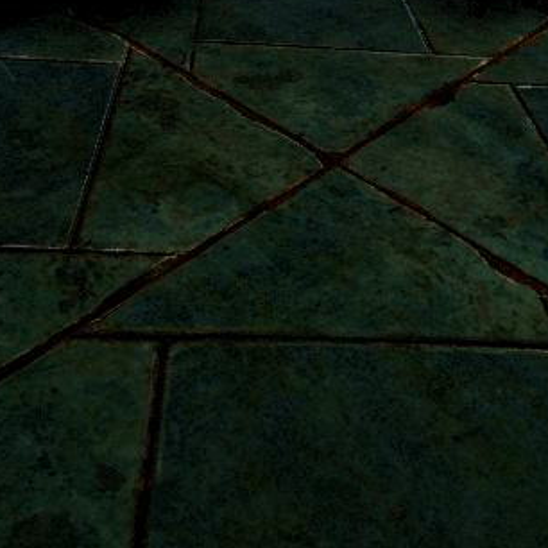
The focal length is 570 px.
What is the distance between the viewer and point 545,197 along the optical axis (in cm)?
422

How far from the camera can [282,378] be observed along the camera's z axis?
3.14m

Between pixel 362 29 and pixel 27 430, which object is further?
pixel 362 29

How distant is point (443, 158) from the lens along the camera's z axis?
178 inches

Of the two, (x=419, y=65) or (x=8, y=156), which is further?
(x=419, y=65)

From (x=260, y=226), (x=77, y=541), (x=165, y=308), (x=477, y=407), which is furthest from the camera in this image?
(x=260, y=226)

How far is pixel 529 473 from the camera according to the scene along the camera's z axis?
2.79 metres

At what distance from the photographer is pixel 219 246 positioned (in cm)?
381

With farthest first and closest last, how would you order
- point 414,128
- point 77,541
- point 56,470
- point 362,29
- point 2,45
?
point 362,29, point 2,45, point 414,128, point 56,470, point 77,541

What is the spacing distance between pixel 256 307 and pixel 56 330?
1.14 meters

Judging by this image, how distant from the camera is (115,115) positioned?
4.79 meters

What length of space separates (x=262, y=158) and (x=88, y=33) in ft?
8.63

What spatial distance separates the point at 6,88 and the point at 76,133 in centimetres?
96

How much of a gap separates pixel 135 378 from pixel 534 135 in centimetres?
384

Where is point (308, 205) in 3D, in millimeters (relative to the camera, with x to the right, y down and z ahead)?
(263, -501, 4102)

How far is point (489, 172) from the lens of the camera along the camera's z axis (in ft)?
14.5

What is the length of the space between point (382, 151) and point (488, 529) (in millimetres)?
2916

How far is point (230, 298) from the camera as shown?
3510mm

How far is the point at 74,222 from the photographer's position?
392cm

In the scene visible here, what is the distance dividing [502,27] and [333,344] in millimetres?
4807

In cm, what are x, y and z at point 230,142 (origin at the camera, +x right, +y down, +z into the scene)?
(-34, -106, 458)

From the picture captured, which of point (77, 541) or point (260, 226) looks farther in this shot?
point (260, 226)

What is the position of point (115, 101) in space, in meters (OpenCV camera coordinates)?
(-1.33, -1.48, 4.93)
